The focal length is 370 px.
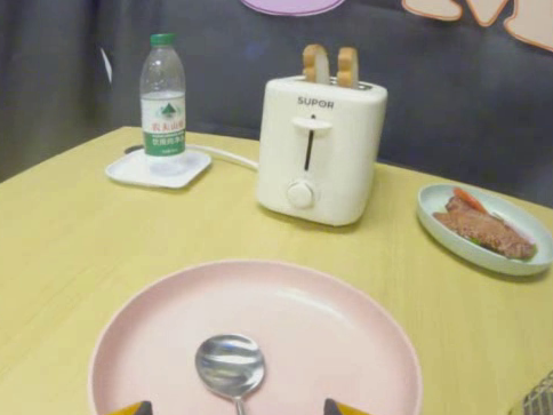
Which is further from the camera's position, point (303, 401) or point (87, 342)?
point (87, 342)

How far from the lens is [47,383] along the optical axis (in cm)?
18.4

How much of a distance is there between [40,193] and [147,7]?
61.3cm

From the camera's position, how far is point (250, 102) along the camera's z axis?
2.671 ft

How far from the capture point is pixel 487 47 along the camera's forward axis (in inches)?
24.34

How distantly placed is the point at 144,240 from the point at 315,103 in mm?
227

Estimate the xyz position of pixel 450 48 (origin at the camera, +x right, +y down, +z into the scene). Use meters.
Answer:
(0.357, -0.388, 0.647)

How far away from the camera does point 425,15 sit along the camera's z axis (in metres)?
0.632

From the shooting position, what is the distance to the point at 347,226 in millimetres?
423

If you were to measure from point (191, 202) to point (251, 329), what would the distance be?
231 mm

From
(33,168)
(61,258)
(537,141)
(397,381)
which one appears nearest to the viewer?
(397,381)

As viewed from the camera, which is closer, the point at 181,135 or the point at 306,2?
the point at 181,135

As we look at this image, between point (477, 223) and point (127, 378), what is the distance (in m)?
0.406

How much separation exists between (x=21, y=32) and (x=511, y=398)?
38.39 inches

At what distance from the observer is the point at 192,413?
0.579ft

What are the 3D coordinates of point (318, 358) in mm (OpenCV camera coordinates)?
(29, 112, 226)

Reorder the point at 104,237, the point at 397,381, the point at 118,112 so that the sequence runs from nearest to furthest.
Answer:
the point at 397,381 < the point at 104,237 < the point at 118,112

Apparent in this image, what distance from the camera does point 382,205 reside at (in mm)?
491

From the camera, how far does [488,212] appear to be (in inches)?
20.21

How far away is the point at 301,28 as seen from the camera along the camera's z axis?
28.25 inches

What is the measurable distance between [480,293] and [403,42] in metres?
0.598

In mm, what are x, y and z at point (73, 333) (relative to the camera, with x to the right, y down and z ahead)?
(-148, 101, 230)
